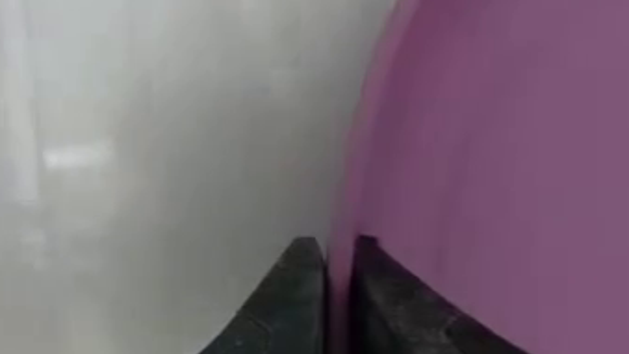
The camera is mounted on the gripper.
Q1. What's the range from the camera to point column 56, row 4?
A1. 11.9 centimeters

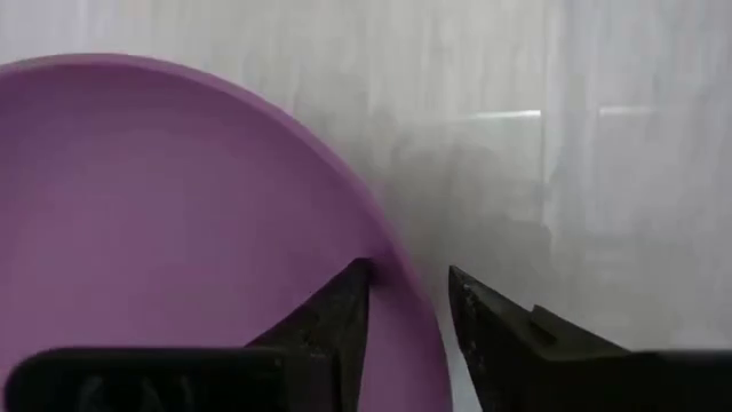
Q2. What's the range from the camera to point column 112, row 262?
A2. 14.2 centimeters

